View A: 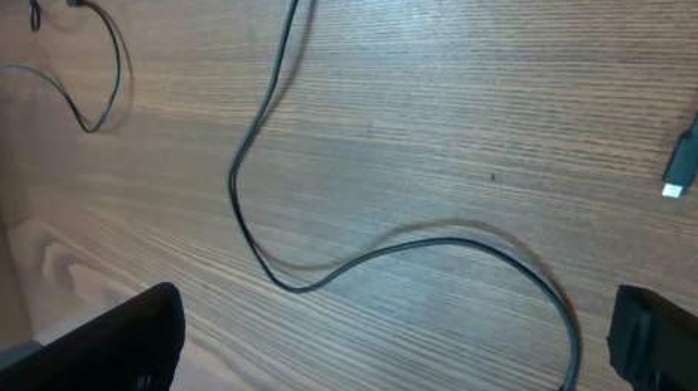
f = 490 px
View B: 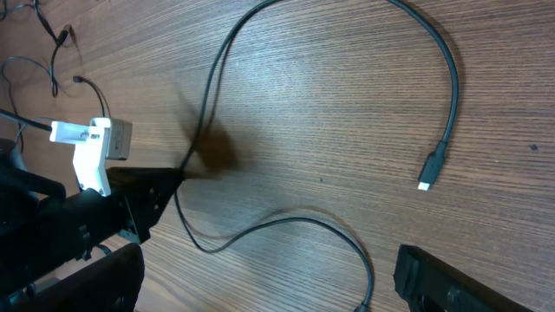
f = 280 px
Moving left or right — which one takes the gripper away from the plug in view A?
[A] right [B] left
B
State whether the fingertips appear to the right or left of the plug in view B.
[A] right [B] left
B
